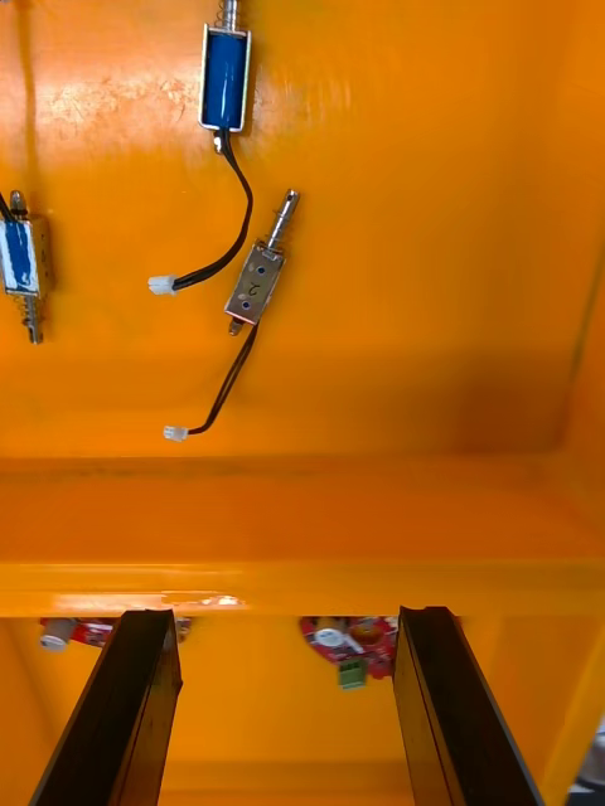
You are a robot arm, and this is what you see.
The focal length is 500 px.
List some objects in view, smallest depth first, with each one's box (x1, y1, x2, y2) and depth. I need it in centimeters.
blue solenoid: [199, 0, 252, 132]; 16.1 cm
blue solenoid: [0, 190, 50, 344]; 18.6 cm
silver metal solenoid: [224, 189, 300, 335]; 19.2 cm
orange bin: [0, 0, 605, 806]; 23.4 cm

